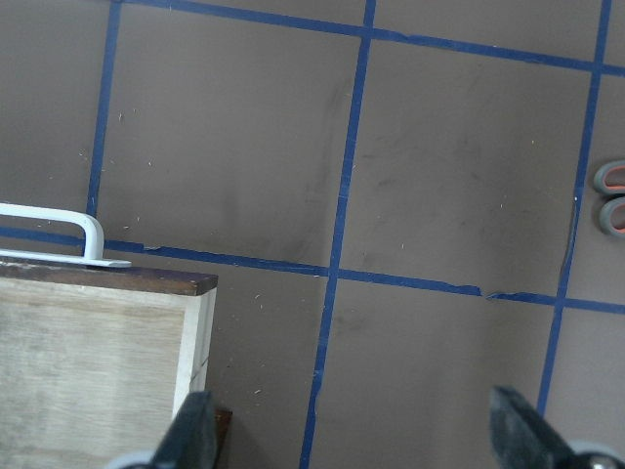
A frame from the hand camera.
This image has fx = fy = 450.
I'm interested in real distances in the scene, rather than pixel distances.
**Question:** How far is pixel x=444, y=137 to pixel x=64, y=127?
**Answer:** That's roughly 14.6 inches.

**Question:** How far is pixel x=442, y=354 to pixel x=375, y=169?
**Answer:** That's roughly 8.0 inches.

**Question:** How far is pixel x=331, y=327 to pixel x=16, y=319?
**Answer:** That's roughly 10.7 inches.

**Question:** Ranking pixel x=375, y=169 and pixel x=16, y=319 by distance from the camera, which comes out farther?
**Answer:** Pixel x=375, y=169 is farther.

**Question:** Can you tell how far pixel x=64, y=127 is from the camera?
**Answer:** 17.2 inches or so.

